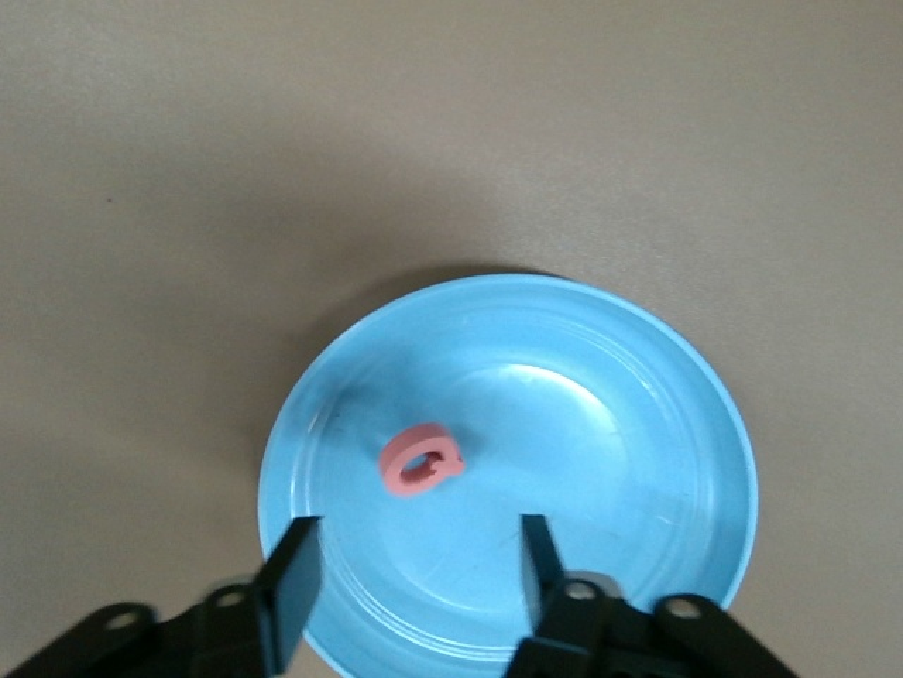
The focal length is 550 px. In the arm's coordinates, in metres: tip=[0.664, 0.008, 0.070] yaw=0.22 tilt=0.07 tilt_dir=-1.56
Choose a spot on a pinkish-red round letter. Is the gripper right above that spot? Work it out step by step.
Pinkish-red round letter: pixel (419, 461)
Going straight down, the gripper lands at: (429, 458)
Offset right in the image ≈ -0.005 m
Offset up in the image ≈ -0.003 m
Image right, in the arm's axes = (cos(yaw), sin(yaw)) = (cos(0.22), sin(0.22)) = (0.976, 0.218)
Image up, in the arm's axes = (-sin(yaw), cos(yaw)) = (-0.218, 0.976)
Move = offset right × image right + offset up × image up = -0.005 × (0.976, 0.218) + (-0.003) × (-0.218, 0.976) = (-0.004, -0.004) m
Target = tip + move = (0.664, 0.008) + (-0.004, -0.004) = (0.660, 0.004) m
Length of the move = √((-0.004)² + (-0.004)²) = 0.006 m
Lined up (within 0.02 m)? 0.006 < 0.02, so yes
